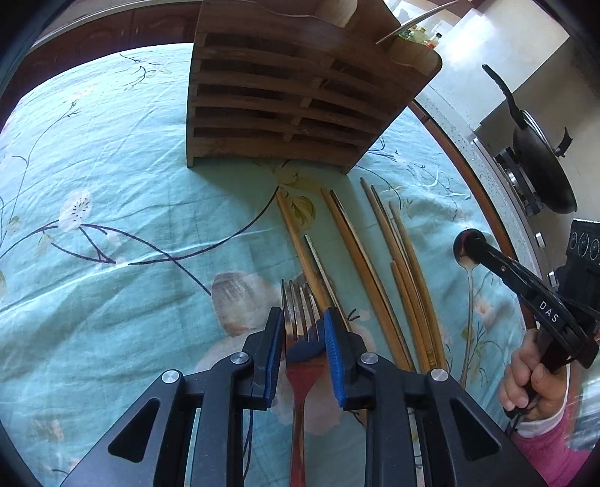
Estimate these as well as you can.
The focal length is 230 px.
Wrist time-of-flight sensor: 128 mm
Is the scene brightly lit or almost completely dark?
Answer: Brightly lit
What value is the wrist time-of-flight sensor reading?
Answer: The wrist time-of-flight sensor reads 128 mm.
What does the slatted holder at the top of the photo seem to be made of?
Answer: It seems to be made of wood.
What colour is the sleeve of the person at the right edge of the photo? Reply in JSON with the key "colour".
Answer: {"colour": "pink"}
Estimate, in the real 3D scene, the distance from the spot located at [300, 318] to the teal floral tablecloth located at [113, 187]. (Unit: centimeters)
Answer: Approximately 15.2 cm
